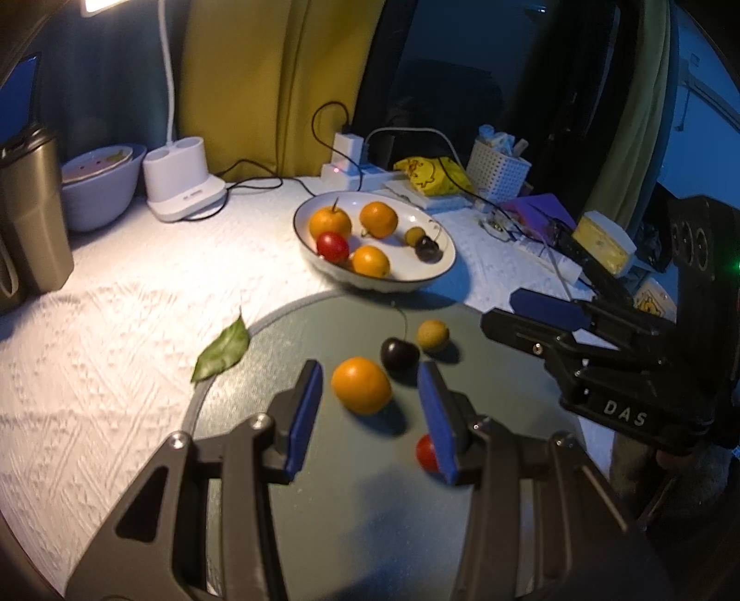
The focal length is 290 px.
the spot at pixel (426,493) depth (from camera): 14.1 centimeters.
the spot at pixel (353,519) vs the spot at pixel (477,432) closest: The spot at pixel (477,432).
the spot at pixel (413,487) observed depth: 14.2 centimeters.
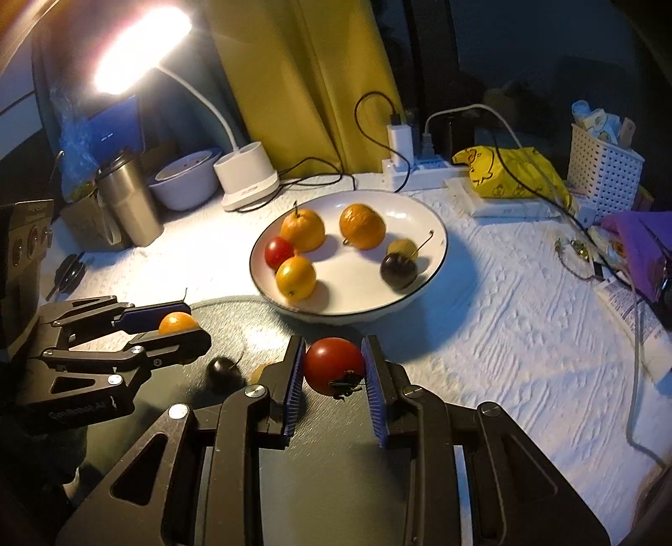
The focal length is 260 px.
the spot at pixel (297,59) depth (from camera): 26.7 centimeters.
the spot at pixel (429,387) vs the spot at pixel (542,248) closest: The spot at pixel (429,387).
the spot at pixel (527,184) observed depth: 21.4 centimeters.
